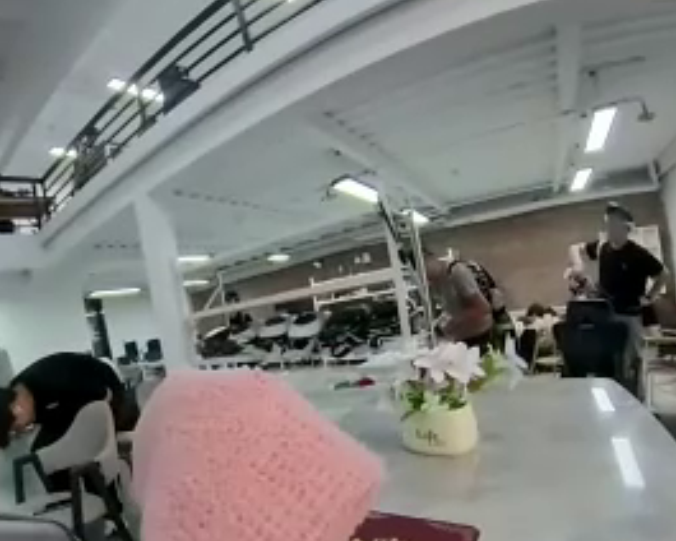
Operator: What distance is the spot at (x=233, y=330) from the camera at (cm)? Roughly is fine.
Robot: 319cm
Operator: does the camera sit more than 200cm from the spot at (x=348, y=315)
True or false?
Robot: true
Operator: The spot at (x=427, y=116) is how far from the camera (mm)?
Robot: 3824mm
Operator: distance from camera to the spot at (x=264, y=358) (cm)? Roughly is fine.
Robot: 286cm
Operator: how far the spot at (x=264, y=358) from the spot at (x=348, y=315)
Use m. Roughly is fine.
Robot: 0.72m
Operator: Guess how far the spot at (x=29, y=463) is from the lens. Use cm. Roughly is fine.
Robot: 111cm
